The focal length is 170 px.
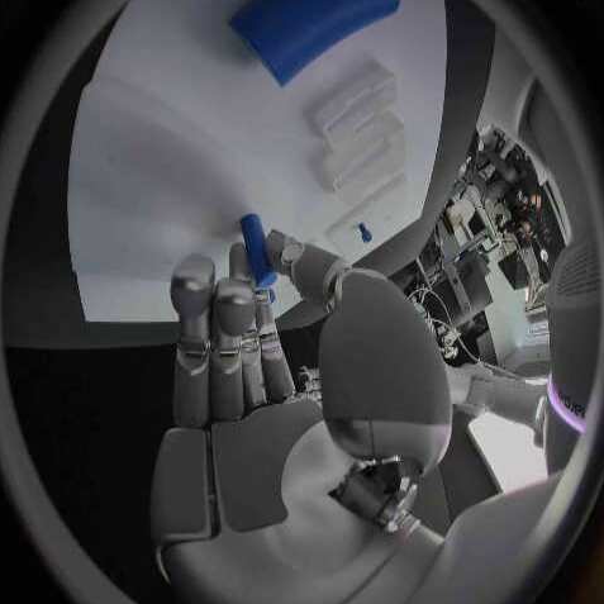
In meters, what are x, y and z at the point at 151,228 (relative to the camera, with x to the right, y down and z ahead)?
(-0.107, -0.042, 0.088)

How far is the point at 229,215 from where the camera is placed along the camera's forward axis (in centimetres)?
12.0

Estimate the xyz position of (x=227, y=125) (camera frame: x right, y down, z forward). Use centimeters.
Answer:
(-4.0, -7.6, 6.8)

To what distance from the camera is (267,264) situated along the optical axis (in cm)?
10.7

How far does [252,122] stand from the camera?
7.2 centimetres

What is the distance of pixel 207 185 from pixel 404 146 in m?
0.172

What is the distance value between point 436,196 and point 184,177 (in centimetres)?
36.6

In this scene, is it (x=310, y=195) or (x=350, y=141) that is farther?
(x=310, y=195)

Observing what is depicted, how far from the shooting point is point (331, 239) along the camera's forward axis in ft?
0.711

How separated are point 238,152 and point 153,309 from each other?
0.599 feet

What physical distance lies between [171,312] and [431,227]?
1.890 feet

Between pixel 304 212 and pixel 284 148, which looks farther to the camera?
pixel 304 212

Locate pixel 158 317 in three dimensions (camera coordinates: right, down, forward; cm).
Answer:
(-19.4, 1.7, 18.2)

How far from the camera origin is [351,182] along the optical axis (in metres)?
0.144

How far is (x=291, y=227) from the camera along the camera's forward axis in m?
0.166

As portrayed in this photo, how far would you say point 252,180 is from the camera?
10.4cm

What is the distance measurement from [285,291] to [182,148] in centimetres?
26.0

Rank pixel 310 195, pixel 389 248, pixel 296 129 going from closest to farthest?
pixel 296 129
pixel 310 195
pixel 389 248

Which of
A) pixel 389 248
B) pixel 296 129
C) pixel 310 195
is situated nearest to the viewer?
pixel 296 129

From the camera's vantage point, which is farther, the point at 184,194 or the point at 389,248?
the point at 389,248

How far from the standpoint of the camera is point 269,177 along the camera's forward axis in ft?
0.355

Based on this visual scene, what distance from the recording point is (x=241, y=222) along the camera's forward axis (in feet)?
0.399

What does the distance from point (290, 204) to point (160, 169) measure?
0.337 feet
